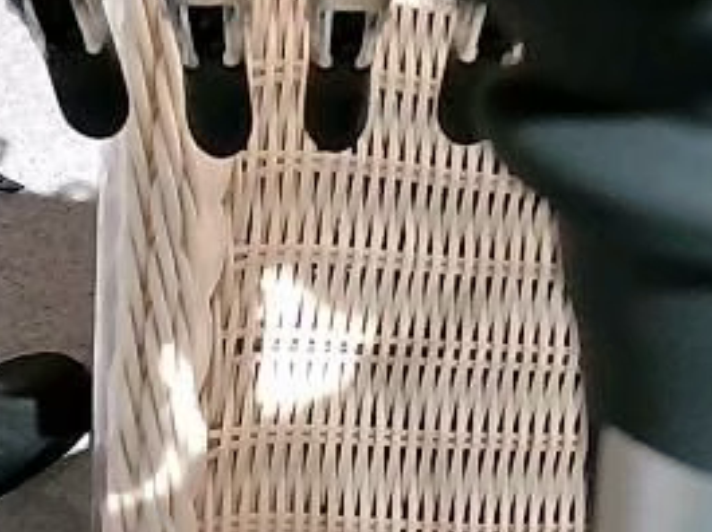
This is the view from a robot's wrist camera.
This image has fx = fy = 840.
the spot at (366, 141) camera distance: 26.6 centimeters.
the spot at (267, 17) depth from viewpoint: 25.8 centimeters.
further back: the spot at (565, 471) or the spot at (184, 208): The spot at (565, 471).
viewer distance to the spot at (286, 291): 25.3 centimeters.
